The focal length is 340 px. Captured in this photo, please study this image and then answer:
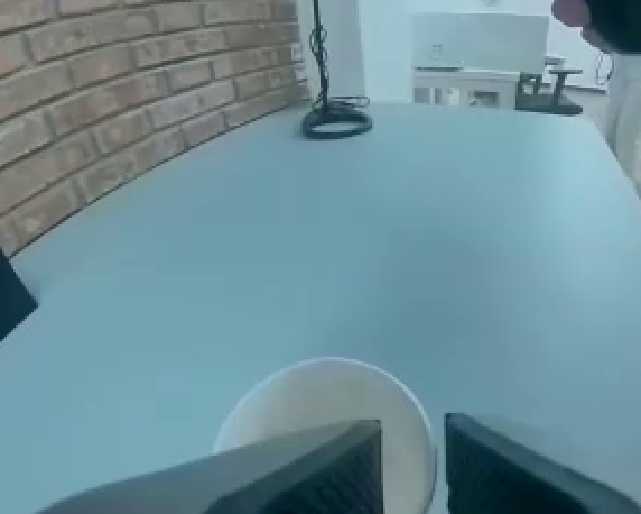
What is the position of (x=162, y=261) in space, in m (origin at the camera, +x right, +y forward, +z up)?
(-0.168, 0.361, -0.005)

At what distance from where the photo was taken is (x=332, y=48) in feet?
2.879

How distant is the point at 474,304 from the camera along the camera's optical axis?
23.4 centimetres

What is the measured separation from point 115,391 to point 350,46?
37.14 inches

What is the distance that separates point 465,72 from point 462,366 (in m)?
1.503

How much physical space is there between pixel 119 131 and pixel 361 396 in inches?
25.25

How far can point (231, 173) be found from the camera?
0.539m

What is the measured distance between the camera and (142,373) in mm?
240

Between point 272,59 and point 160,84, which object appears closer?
point 160,84

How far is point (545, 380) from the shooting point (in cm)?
17.0

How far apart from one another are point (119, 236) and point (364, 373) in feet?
1.358

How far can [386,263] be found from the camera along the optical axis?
0.293 meters

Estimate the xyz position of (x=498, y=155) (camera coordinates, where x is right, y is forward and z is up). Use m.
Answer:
(0.268, 0.459, 0.159)

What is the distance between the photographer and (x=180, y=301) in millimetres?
300

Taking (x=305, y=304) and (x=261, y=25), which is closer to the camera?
(x=305, y=304)

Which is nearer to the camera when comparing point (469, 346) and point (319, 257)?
point (469, 346)

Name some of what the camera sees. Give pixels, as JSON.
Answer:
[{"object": "cup", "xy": [308, 423]}]

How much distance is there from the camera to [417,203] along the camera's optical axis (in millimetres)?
373
